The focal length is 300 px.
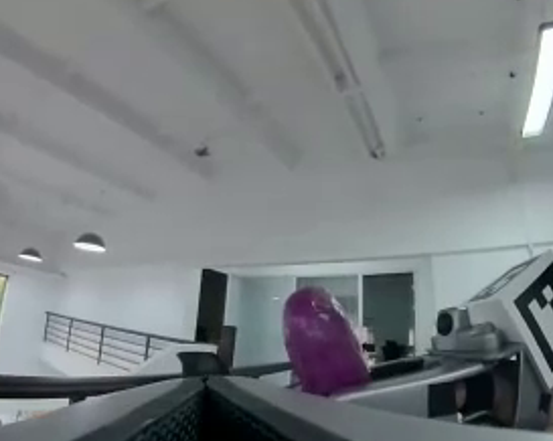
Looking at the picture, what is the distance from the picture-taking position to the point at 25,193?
4929mm

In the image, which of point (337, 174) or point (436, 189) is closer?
point (436, 189)

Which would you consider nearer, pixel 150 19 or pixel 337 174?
pixel 150 19

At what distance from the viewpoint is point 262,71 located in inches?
120.56

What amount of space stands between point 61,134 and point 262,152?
10.472ft

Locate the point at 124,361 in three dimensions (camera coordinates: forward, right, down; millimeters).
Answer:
(5130, -2869, 2824)

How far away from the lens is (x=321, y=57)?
8.371 ft

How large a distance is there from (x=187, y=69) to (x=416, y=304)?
4.795 meters

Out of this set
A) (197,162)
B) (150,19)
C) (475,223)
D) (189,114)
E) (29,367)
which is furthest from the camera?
(29,367)

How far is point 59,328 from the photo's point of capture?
6.023 metres

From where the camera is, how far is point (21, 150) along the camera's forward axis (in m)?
3.951

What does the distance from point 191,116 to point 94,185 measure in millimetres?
2790

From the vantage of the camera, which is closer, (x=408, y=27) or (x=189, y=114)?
(x=408, y=27)

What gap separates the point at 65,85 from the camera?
115.26 inches

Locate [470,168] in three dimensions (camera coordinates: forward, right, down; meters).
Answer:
(3.469, 2.322, -0.596)

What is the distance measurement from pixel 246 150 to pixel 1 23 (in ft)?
12.016

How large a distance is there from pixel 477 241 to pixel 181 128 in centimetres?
399.1

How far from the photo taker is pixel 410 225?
3621mm

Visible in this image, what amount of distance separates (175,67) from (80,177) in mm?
3273

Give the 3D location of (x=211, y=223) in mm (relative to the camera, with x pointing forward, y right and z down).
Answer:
(5083, -1092, 51)

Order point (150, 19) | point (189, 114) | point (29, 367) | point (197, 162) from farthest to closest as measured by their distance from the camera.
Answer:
point (29, 367), point (197, 162), point (189, 114), point (150, 19)

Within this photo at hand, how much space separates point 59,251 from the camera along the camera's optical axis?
23.631 ft

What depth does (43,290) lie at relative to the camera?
249.13 inches
